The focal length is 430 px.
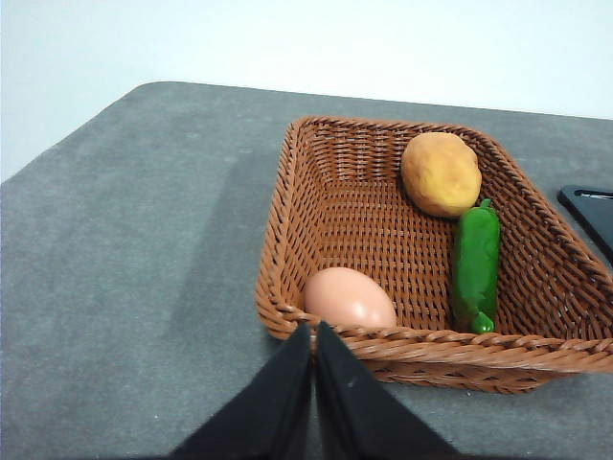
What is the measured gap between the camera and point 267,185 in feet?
1.420

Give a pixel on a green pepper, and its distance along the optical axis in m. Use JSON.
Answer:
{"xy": [476, 267], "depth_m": 0.287}

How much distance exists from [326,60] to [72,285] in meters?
0.515

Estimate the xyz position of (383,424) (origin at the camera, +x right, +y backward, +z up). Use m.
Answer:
(0.012, -0.074, -0.033)

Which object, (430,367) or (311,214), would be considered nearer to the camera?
(430,367)

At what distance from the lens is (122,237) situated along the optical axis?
346mm

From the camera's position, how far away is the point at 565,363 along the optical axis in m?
0.193

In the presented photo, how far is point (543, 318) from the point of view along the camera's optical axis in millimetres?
265

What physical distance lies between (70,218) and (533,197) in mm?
364

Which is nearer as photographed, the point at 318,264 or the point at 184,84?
the point at 318,264

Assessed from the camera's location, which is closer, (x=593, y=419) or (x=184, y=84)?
(x=593, y=419)

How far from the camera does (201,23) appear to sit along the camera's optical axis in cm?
65.1

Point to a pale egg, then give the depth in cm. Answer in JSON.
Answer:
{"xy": [350, 300], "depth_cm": 23.4}

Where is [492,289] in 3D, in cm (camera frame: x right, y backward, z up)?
(11.3, -27.6, -3.8)

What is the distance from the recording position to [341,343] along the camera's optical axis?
0.350ft

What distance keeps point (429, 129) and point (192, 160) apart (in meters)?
0.246

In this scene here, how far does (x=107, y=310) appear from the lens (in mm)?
280

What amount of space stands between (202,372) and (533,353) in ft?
0.560

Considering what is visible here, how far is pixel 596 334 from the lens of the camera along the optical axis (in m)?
0.229

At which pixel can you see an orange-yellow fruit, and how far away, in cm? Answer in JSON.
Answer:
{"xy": [441, 174], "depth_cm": 35.2}
